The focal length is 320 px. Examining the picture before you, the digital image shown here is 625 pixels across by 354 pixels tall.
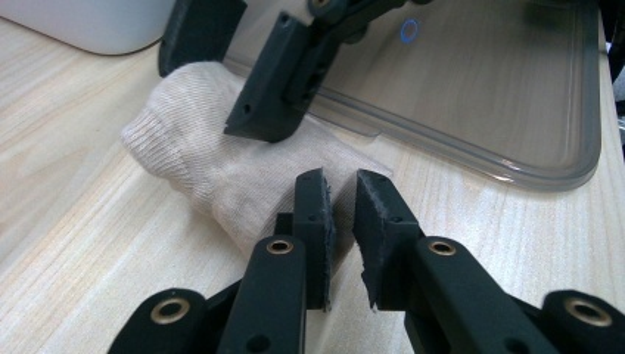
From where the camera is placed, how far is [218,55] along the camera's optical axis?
0.119 meters

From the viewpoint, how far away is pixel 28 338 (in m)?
0.103

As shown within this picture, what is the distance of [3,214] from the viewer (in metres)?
0.125

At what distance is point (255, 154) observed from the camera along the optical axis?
9.6 centimetres

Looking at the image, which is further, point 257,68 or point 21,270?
point 21,270

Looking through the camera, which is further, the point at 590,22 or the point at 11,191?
the point at 590,22

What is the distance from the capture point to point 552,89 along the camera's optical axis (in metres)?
0.183

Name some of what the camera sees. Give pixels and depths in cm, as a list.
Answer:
- cream ribbed sock [214,161]: 9.3 cm

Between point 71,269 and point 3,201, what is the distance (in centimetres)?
4.6

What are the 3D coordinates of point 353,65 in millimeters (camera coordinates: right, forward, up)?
(23, 185, 64)

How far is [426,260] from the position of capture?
6.3 cm

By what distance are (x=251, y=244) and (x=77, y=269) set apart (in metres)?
0.074

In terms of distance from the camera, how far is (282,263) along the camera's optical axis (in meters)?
0.061

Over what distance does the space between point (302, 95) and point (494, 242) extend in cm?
9.9

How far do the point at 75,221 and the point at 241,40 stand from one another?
13.0 centimetres

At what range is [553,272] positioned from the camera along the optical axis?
0.412 feet

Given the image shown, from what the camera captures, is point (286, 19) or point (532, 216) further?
point (532, 216)

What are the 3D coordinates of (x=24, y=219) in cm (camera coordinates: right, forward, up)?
(-11.3, 12.5, -1.7)
